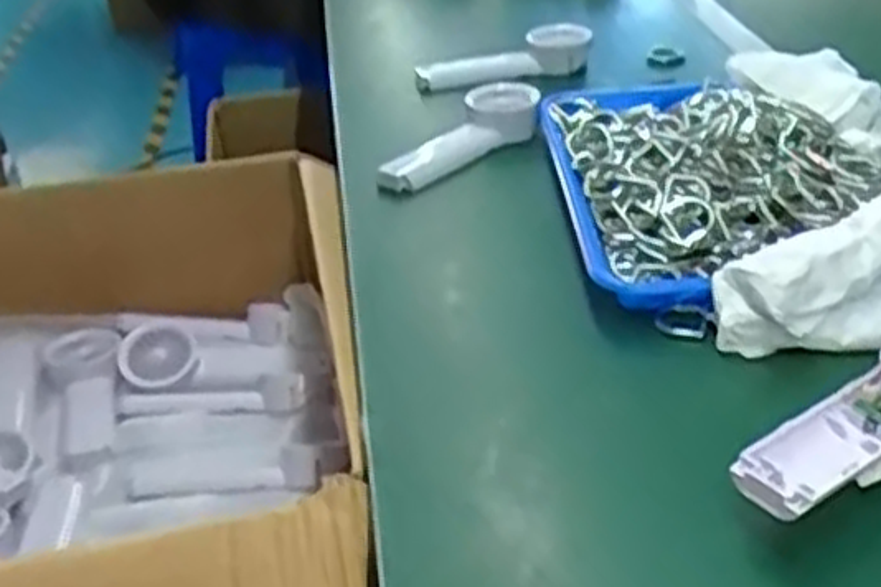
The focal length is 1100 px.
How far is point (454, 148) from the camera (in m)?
0.871
